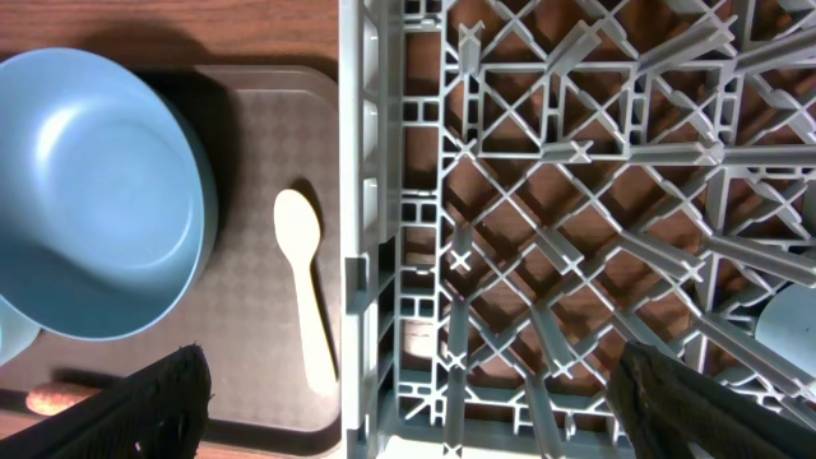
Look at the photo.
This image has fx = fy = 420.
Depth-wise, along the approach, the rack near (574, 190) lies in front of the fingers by 7 inches.
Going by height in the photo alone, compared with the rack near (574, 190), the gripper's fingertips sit lower.
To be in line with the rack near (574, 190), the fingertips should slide 4 inches right.
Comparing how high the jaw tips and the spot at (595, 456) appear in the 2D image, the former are higher.
